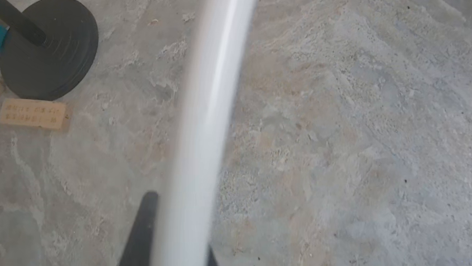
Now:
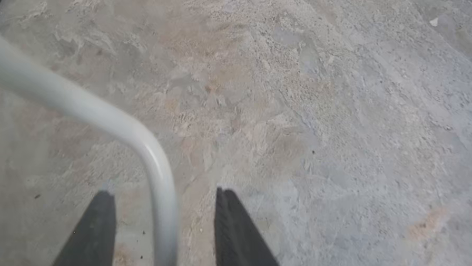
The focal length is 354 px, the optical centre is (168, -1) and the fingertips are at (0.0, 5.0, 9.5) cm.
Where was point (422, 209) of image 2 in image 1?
out of view
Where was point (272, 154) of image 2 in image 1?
[367, 184]
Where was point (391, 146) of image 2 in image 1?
out of view
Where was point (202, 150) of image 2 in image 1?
[301, 182]
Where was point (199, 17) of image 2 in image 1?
[281, 58]
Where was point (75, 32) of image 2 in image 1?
[168, 78]
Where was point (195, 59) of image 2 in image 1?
[283, 98]
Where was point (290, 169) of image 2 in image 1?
[386, 197]
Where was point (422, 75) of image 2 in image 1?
out of view
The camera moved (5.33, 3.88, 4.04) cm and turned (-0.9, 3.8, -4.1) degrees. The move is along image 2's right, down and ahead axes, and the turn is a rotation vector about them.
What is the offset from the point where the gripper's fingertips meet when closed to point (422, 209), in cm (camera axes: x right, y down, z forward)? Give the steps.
Match in image 1: out of view, so can't triangulate
Depth by eye ≈ 21.2 cm
Right of the camera ≈ 15.3 cm
Down from the camera ≈ 11.8 cm
From the fingertips = (right, down, depth) - fingertips = (15.3, 11.8, 21.2) - (0.0, 5.0, 9.5) = (15.3, 6.8, 11.7) cm
Between the fingers? no
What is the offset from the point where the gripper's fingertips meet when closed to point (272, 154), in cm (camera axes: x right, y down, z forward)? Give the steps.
Match in image 1: (367, 184)
Lens distortion: small
Corrected for the turn = (367, 184) rotated by (0.9, -3.8, 4.1) degrees = (323, 183)
Shift in x = 323 - 272 = 51 px
Pixels from centre = 323 - 168 = 155 px
Depth = (focal length × move right - pixels from centre × move ahead) / shift = (354 × 5.33 - 155 × 4.04) / 51 = (1886.82 - 626.2) / 51 = 1260.62 / 51 = 24.7 cm
Right of the camera ≈ 7.3 cm
Down from the camera ≈ 10.1 cm
From the fingertips = (right, down, depth) - fingertips = (7.3, 10.1, 24.7) - (0.0, 5.0, 9.5) = (7.3, 5.1, 15.2) cm
Between the fingers? no
